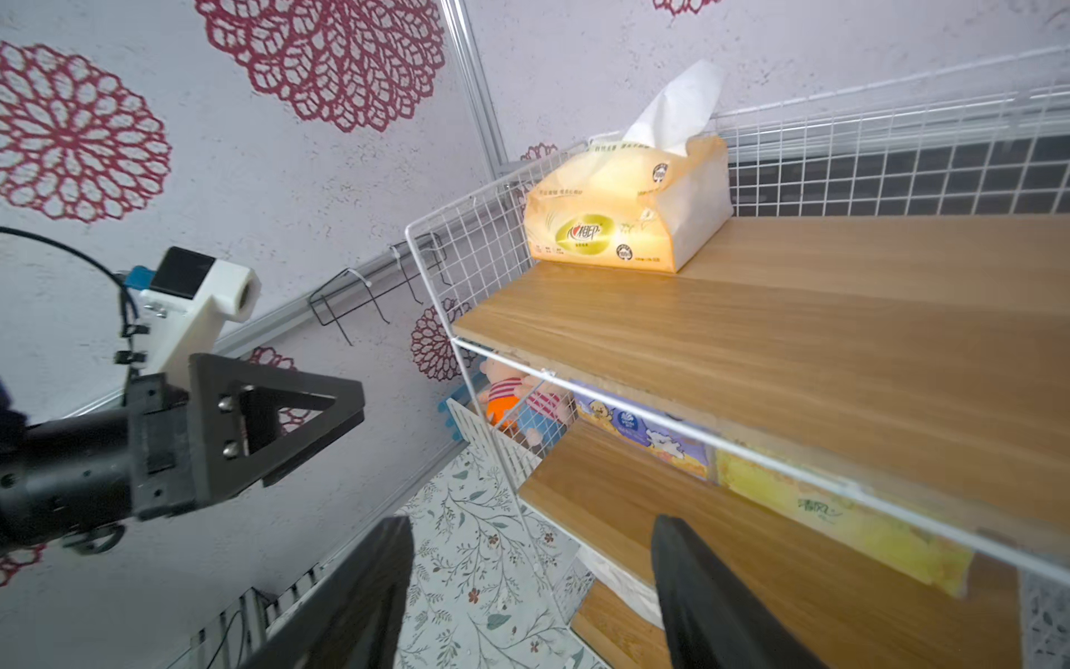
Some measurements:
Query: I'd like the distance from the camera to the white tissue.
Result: roughly 255 mm
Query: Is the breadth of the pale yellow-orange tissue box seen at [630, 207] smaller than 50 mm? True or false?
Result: false
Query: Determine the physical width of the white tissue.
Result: roughly 39 mm
